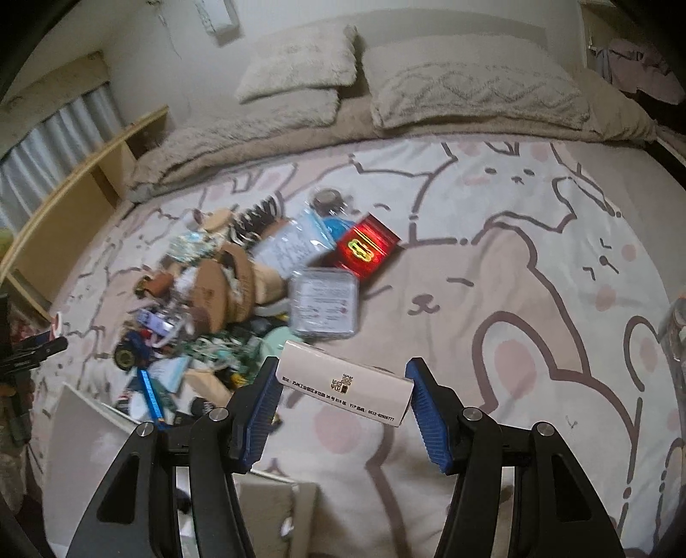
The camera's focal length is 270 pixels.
Q1. Ignore everything else; how wide is the red box located at [367, 247]? (Unit: millimeters) No need to be exact.
A1. 59 mm.

Q2. What depth would a depth sensor at the camera report for the red box located at [367, 247]? (Unit: millimeters) No need to be exact.
A2. 318 mm.

